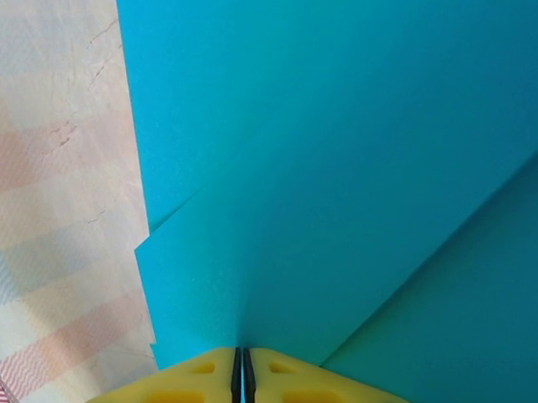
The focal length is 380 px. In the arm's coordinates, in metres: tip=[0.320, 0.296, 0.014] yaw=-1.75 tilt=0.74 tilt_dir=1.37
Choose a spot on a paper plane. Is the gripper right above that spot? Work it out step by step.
Paper plane: pixel (338, 164)
Spot straight below the gripper: (249, 361)
Gap right in the picture ~ 0.020 m
Gap up in the picture ~ 0.054 m
Picture right, in the arm's axes = (cos(yaw), sin(yaw)) = (cos(-1.75), sin(-1.75)) = (-0.178, -0.984)
Picture up, in the arm's axes = (-sin(yaw), cos(yaw)) = (0.984, -0.178)
Move = gap right * picture right + gap up * picture up = 0.020 * (-0.178, -0.984) + 0.054 * (0.984, -0.178) = (0.050, -0.029) m
Target = tip + move = (0.320, 0.296) + (0.050, -0.029) = (0.370, 0.267) m
Distance to move = sqrt(0.050**2 + (-0.029)**2) = 0.058 m
Lined up (within 0.02 m)? 0.058 >= 0.02, so no
